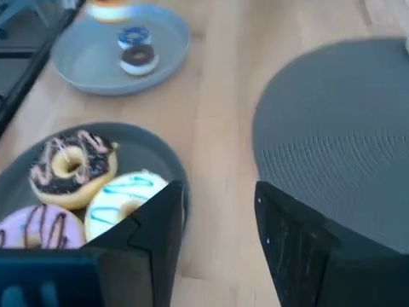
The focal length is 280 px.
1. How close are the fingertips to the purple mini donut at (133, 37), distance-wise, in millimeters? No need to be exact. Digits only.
343
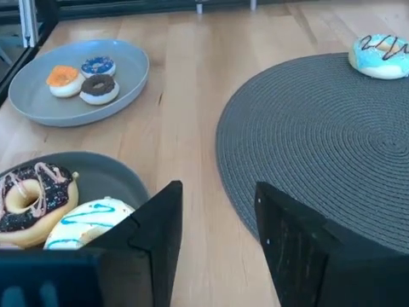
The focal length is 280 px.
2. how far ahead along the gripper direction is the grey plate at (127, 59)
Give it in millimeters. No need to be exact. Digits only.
363
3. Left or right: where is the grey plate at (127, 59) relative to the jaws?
left
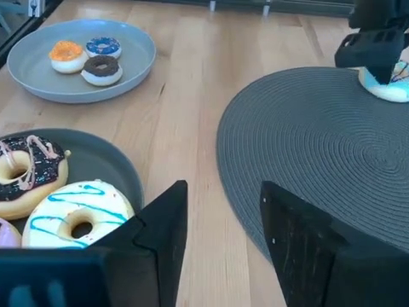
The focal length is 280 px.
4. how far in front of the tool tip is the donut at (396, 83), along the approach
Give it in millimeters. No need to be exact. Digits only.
276
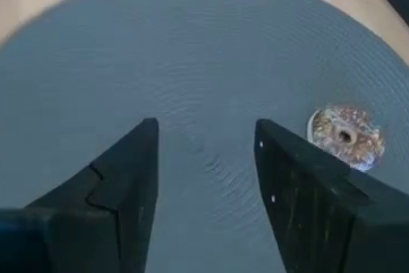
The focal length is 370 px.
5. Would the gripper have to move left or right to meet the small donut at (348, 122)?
right
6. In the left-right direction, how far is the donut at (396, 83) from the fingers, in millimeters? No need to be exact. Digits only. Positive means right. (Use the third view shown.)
+254
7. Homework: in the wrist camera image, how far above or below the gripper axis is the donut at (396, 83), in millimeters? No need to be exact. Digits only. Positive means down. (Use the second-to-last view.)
-15
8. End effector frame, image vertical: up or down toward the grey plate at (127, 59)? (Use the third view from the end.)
up
